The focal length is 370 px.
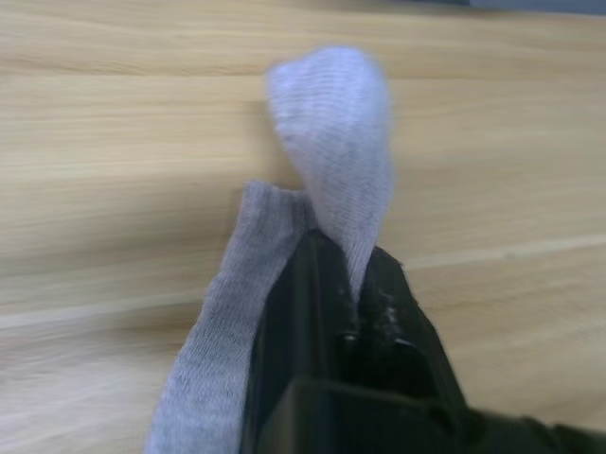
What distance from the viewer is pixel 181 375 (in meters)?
0.086

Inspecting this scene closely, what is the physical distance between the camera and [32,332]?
8.5cm

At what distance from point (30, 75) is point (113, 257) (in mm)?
62

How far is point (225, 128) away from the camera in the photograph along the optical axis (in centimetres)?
10.9

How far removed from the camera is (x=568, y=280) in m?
0.119

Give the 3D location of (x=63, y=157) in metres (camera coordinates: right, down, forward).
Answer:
(-0.066, -0.019, 0.101)

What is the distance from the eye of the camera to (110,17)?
117 mm

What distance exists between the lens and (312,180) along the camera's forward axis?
0.093 meters

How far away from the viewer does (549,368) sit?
0.111m

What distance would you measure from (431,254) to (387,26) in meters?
0.084

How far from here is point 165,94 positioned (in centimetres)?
11.3

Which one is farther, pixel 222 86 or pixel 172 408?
pixel 222 86

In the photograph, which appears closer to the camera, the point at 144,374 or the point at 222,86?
the point at 144,374

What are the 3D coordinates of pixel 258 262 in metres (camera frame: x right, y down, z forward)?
(-0.012, 0.010, 0.098)

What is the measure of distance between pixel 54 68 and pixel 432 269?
0.127 metres

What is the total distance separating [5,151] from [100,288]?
48 mm

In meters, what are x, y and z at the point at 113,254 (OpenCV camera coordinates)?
(-0.047, 0.007, 0.092)

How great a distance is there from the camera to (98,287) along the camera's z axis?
0.292 feet

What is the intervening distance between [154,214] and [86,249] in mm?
18

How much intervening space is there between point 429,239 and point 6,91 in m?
0.129
